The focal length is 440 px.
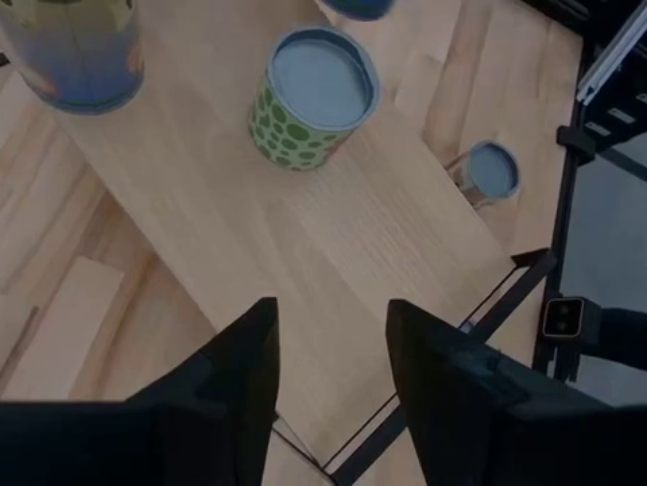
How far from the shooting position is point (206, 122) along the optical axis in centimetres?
27.0

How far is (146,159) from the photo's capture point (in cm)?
25.2

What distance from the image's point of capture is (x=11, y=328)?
32.9cm

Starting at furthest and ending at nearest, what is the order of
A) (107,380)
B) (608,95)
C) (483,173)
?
(608,95), (483,173), (107,380)

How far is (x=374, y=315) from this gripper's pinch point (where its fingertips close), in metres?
0.173

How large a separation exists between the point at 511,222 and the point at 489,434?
504mm

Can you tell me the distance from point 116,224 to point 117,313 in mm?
78

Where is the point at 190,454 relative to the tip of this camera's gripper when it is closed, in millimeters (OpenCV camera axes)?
(-17, 0, -68)

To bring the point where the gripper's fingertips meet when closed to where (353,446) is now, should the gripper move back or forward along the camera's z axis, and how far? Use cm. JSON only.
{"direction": "forward", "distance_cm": 13.7}

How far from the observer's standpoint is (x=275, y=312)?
0.096 m

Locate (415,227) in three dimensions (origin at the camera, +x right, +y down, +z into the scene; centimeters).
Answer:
(6.3, -1.1, 30.4)

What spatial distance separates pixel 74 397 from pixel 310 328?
21.4 centimetres

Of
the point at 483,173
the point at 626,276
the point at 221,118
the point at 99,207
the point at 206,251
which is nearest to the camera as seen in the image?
the point at 206,251

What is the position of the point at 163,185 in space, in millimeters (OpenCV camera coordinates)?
(-94, -34, 252)

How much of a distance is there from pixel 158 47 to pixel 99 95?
61 mm

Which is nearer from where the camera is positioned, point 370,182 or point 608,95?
point 370,182

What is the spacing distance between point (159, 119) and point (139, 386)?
0.220 meters

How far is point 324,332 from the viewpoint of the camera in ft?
0.869

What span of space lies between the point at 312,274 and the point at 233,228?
0.182ft

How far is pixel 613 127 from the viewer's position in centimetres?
76.6

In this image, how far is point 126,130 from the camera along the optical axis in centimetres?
25.1

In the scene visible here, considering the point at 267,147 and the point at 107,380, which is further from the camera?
the point at 107,380

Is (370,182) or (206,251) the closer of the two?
(206,251)

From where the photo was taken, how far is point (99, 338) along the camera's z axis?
348mm

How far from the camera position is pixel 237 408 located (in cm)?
6.0

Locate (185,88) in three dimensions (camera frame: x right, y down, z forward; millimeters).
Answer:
(-87, -97, 270)

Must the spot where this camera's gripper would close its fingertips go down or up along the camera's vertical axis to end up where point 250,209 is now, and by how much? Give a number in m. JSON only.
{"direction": "up", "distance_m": 0.040}
